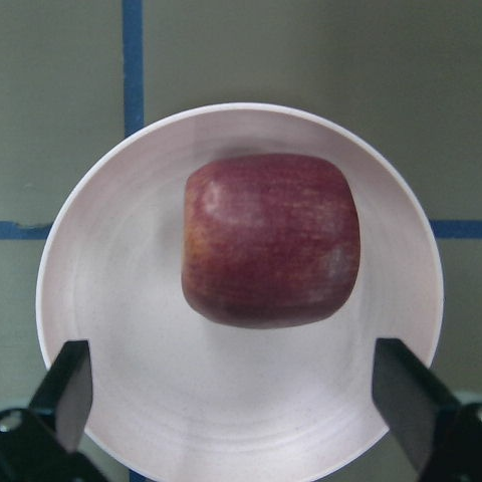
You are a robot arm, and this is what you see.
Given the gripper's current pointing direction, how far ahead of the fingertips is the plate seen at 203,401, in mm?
Roughly 83 millimeters.
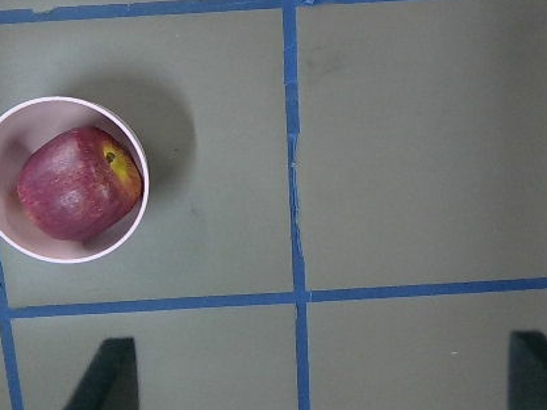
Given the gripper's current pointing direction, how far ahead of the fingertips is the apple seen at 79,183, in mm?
Roughly 259 millimeters.
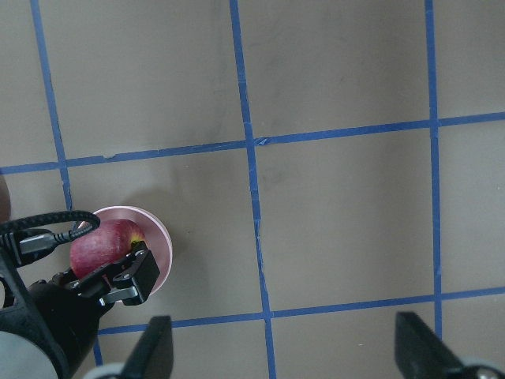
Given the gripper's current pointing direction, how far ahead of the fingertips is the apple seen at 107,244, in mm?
Roughly 219 millimeters.
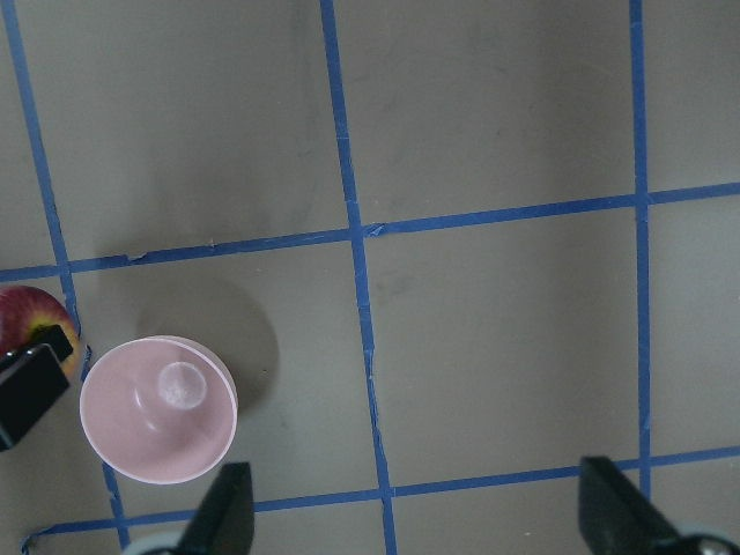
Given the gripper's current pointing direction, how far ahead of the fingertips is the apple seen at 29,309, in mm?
Roughly 198 millimeters.
